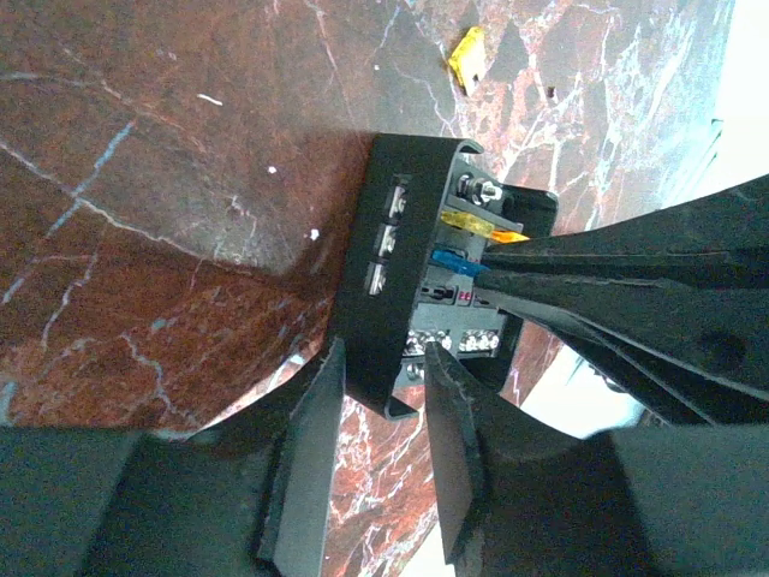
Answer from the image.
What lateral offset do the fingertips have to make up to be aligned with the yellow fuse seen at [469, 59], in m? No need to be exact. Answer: Right 0.04 meters.
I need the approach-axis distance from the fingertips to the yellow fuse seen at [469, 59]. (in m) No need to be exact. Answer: Roughly 0.09 meters.
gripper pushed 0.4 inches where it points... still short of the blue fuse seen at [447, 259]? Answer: Yep.
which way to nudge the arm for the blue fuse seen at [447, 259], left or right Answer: Right.
